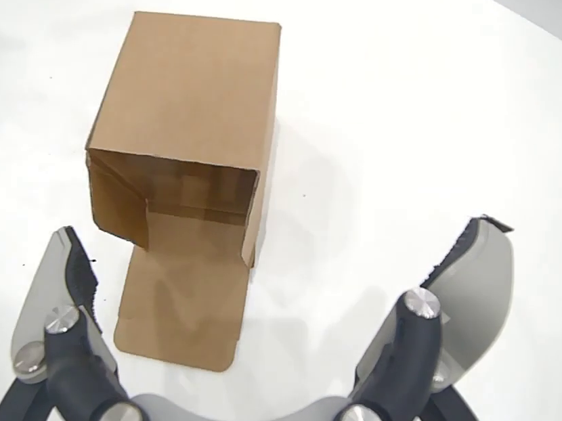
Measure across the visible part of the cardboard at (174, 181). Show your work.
Real size ≈ 19.8 cm
Endpoints: (152, 357), (195, 17)
Size in the image = √((195 - 152)² + (357 - 17)²) = 343 px
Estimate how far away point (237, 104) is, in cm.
14.4
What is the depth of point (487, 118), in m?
0.227
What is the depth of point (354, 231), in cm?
21.4
